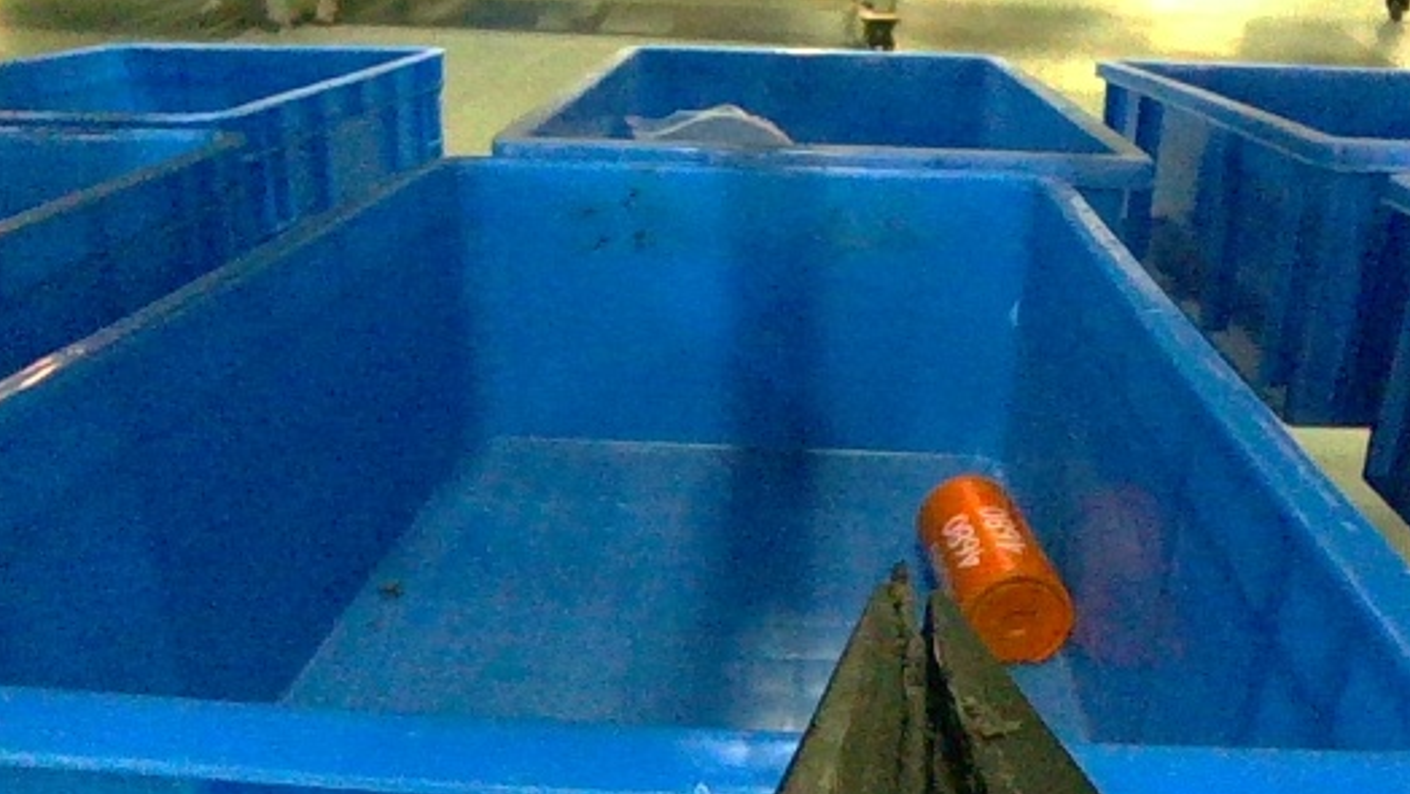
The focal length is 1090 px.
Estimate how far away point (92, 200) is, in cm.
44.9
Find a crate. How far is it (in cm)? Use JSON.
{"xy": [1276, 160], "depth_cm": 65.6}
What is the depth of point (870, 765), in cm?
7.4
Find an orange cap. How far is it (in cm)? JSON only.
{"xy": [988, 558], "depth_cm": 43.0}
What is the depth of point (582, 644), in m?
0.444
